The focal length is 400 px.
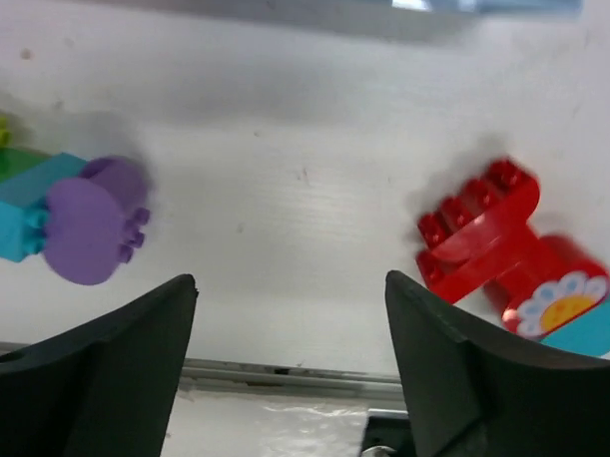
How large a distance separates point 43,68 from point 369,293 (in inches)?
9.04

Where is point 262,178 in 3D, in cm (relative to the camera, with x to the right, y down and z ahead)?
(-2.5, -2.9, 23.0)

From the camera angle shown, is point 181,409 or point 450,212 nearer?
point 450,212

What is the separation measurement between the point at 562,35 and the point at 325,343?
230mm

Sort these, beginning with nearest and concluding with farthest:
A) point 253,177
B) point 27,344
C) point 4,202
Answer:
point 4,202 < point 253,177 < point 27,344

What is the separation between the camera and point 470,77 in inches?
7.89

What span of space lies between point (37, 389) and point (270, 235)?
188 millimetres

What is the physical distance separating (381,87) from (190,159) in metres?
0.11

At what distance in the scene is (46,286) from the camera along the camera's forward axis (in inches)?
10.71

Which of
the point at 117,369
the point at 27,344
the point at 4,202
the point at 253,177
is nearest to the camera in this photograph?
the point at 117,369

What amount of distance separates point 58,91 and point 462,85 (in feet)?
0.70

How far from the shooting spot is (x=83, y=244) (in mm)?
197

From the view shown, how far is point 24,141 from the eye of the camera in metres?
0.22

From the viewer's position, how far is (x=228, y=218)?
24.2cm

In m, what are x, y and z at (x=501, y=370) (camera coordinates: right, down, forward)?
(0.031, 0.023, 0.062)

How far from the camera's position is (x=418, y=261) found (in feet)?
0.80

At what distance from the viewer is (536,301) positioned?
224 mm

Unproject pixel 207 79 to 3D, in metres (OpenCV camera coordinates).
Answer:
(-0.051, -0.078, 0.205)

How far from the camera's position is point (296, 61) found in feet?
0.66

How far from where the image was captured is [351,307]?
271mm

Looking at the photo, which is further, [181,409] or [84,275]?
[181,409]

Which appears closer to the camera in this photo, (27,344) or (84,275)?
(84,275)

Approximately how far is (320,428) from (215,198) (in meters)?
0.22
